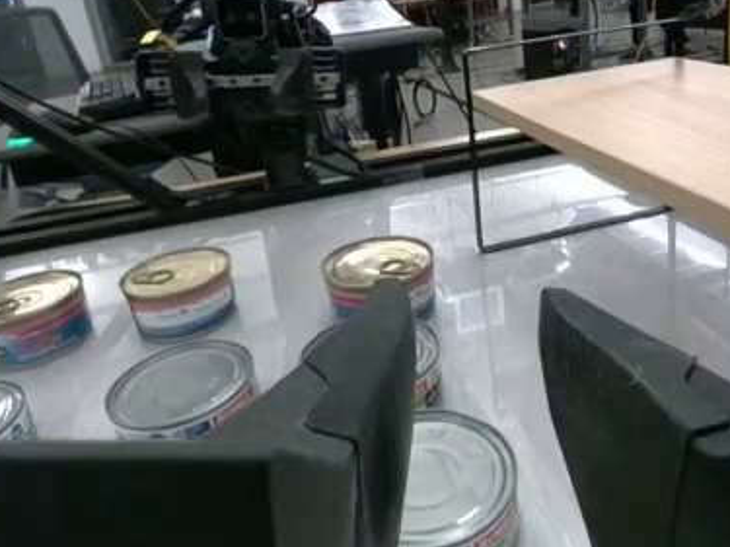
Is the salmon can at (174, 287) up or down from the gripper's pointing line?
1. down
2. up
1.
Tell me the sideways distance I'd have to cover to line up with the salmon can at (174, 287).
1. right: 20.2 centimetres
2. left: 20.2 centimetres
2.
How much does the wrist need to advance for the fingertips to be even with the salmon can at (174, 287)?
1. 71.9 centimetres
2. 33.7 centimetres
2.
